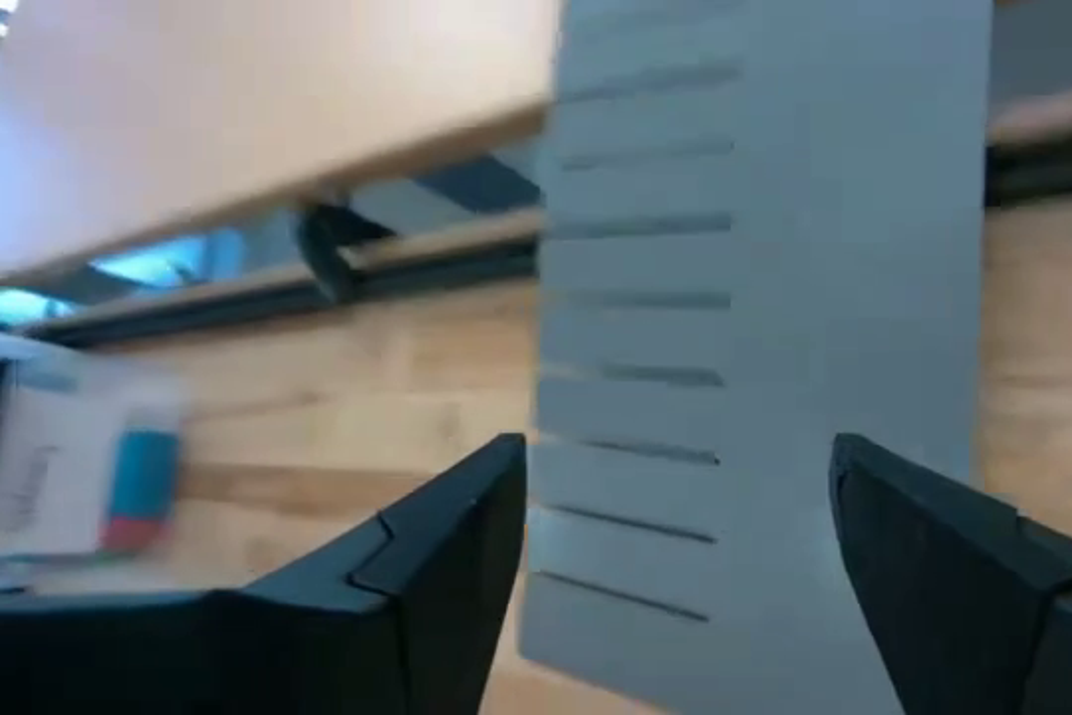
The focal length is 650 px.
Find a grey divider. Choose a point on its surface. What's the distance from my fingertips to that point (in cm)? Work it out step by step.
Where the fingertips would meet: at (690, 463), depth ≈ 10.9 cm
Grey divider: at (783, 207), depth ≈ 25.3 cm
Forward = object depth − fingertip depth = 25.3 − 10.9 = 14.4 cm
Right of the fingertips ≈ 5.0 cm
Down from the fingertips ≈ -7.6 cm
Straight-line distance = √(forward² + right² + down²) = √(14.4² + 5.0² + (-7.6)²) = 17.0 cm
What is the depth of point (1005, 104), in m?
0.236
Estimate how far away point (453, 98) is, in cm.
34.8
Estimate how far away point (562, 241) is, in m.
0.302
